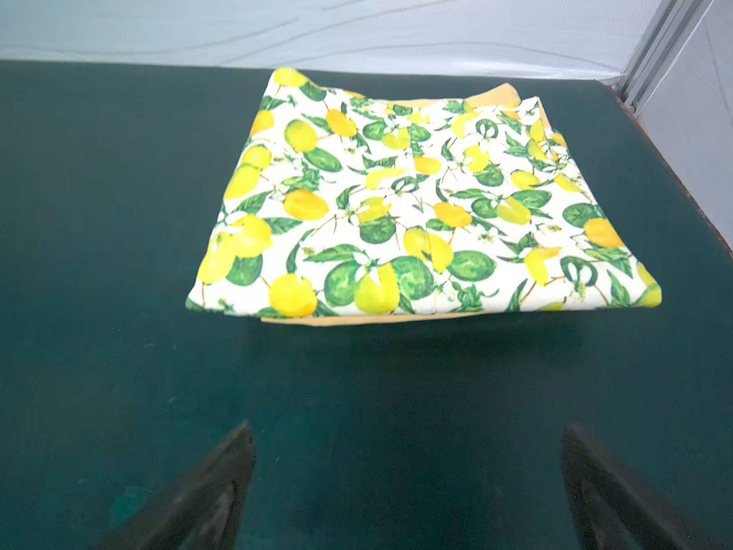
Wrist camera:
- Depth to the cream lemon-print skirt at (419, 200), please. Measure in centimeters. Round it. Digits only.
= 19
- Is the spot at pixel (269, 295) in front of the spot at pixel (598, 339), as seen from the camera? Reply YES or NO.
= YES.
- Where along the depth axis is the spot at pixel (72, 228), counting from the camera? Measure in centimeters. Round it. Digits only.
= 25
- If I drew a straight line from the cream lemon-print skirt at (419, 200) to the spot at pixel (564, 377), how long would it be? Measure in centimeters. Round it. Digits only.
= 14
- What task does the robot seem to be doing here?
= Folding or handling fabric
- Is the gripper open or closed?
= The gripper is open.
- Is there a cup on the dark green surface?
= No, there isn't.
